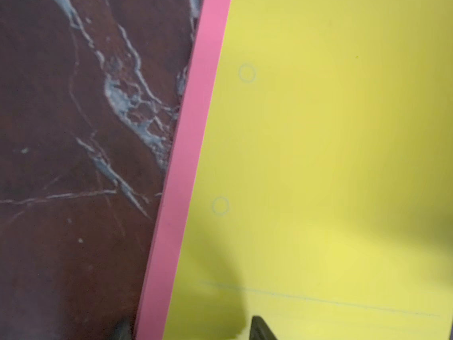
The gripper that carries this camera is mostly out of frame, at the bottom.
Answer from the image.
(1) how far is the hand from the yellow notebook cover at column 322, row 241 at the finger tips
(A) 3.5 in
(B) 2.5 in
(C) 1.3 in
(D) 1.8 in
Solution: B
